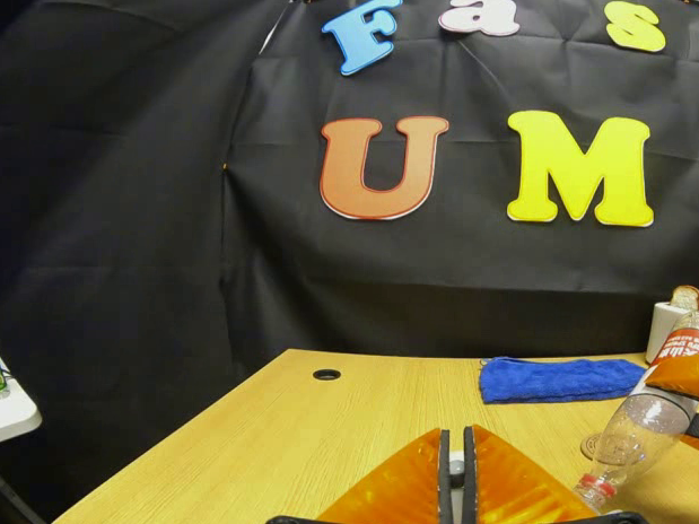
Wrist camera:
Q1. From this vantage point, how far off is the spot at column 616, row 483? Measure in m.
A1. 0.13 m

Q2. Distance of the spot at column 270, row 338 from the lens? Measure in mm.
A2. 822 mm

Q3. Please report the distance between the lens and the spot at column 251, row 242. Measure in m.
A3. 0.84 m

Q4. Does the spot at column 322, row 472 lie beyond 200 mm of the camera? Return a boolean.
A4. true

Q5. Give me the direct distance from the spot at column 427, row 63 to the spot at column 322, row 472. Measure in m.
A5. 0.94 m

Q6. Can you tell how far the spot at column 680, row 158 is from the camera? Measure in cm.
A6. 50 cm

